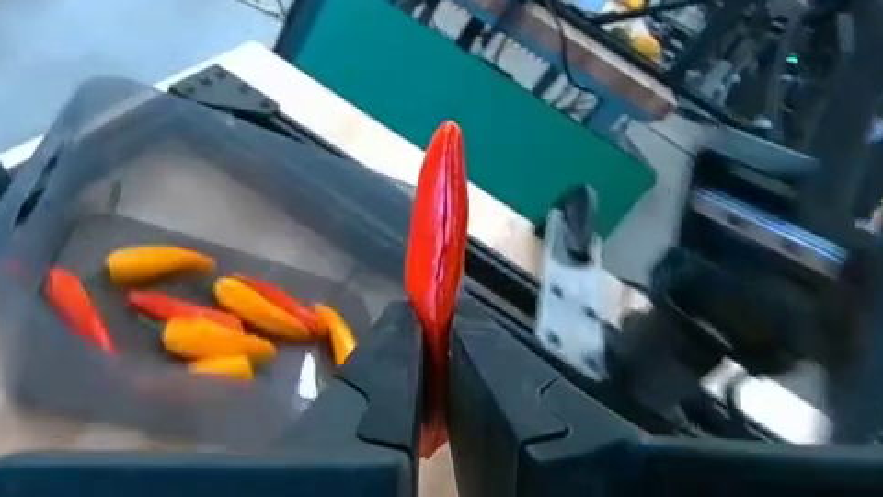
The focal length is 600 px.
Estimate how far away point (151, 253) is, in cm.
30.5
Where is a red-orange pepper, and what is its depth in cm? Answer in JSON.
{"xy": [436, 243], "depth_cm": 10.1}
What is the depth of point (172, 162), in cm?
38.1
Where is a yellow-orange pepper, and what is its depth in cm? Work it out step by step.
Pixel: (236, 297)
Endpoints: (215, 282), (301, 340)
Span in pixels = √((301 − 215)² + (340 − 282)²) = 104 px
Physical span ≈ 5.4 cm
Depth = focal length × physical span / span in pixels = 600 × 5.4 / 104 = 31.2 cm
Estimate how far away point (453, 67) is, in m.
1.284
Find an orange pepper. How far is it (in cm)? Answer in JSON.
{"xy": [276, 297], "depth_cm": 32.4}
